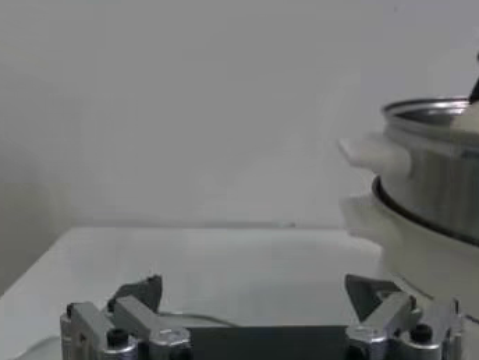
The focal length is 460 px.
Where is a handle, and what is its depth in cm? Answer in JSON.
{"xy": [371, 152], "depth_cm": 35.7}
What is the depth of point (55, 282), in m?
0.56
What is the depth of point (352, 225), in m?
0.38
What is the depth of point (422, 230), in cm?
32.8
